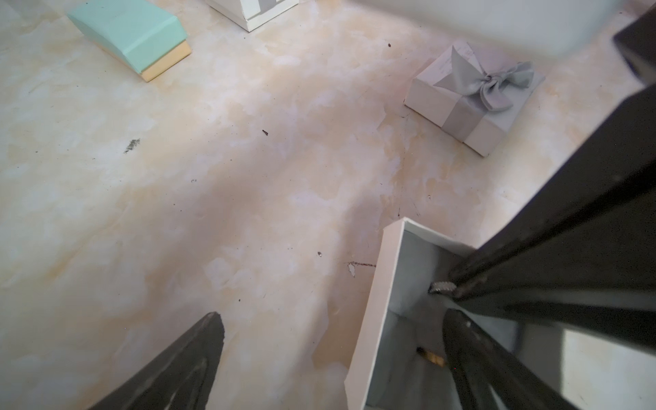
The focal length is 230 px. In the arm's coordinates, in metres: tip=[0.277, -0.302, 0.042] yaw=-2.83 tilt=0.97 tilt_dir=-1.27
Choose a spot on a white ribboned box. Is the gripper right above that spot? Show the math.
White ribboned box: at (249, 13)
Going straight down, the gripper lands at: (329, 326)
Offset right in the picture ≈ -0.078 m
Offset up in the picture ≈ 0.247 m
Picture right, in the arm's axes = (cos(yaw), sin(yaw)) = (cos(-2.83), sin(-2.83)) = (-0.952, -0.307)
Picture up, in the arm's axes = (-sin(yaw), cos(yaw)) = (0.307, -0.952)
Move = offset right × picture right + offset up × picture up = -0.078 × (-0.952, -0.307) + 0.247 × (0.307, -0.952) = (0.150, -0.211) m
Target = tip + move = (0.277, -0.302) + (0.150, -0.211) = (0.427, -0.513) m
Distance to move = √(0.150² + (-0.211)²) = 0.259 m
Lined up (within 0.02 m)? 0.259 ≥ 0.02, so no
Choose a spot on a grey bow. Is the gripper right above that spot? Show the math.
Grey bow: at (465, 81)
Going straight down, the gripper lands at: (329, 326)
Offset right in the picture ≈ 0.095 m
Offset up in the picture ≈ 0.142 m
Picture right, in the arm's axes = (cos(yaw), sin(yaw)) = (cos(-2.83), sin(-2.83)) = (-0.952, -0.307)
Picture up, in the arm's axes = (-sin(yaw), cos(yaw)) = (0.307, -0.952)
Move = offset right × picture right + offset up × picture up = 0.095 × (-0.952, -0.307) + 0.142 × (0.307, -0.952) = (-0.047, -0.164) m
Target = tip + move = (0.277, -0.302) + (-0.047, -0.164) = (0.230, -0.466) m
Distance to move = √((-0.047)² + (-0.164)²) = 0.171 m
Lined up (within 0.02 m)? 0.171 ≥ 0.02, so no
